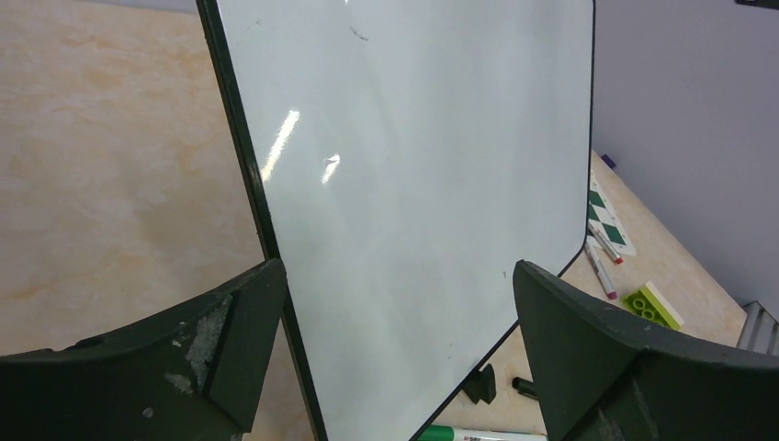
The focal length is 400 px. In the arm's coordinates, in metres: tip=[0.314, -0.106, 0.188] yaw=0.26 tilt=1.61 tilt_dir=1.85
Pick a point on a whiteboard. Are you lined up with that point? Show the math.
Whiteboard: at (407, 103)
Where the gripper would land if it went straight down: (333, 353)
Error right in the picture: about 0.003 m
Error up in the picture: about 0.108 m
Picture right, in the arm's axes = (cos(yaw), sin(yaw)) = (cos(0.26), sin(0.26)) = (0.966, 0.257)
Picture up, in the arm's axes = (-sin(yaw), cos(yaw)) = (-0.257, 0.966)
Move = error right * picture right + error up * picture up = 0.003 * (0.966, 0.257) + 0.108 * (-0.257, 0.966) = (-0.025, 0.105) m
Goal = tip + move = (0.314, -0.106) + (-0.025, 0.105) = (0.289, -0.001) m
Length of the move = sqrt((-0.025)^2 + 0.105^2) = 0.108 m
Lined up (within 0.02 m)? 0.108 >= 0.02, so no
